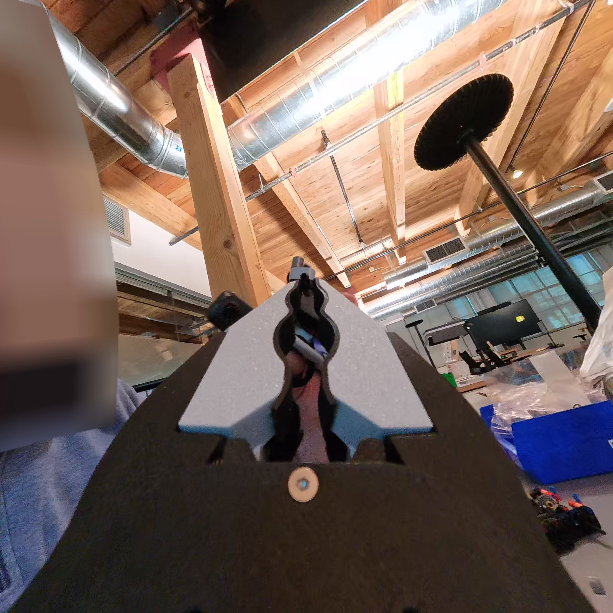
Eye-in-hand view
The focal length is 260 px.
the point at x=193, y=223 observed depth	3.2 m.
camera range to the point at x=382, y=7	1.6 m.
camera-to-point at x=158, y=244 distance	2.7 m.
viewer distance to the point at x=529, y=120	3.3 m.
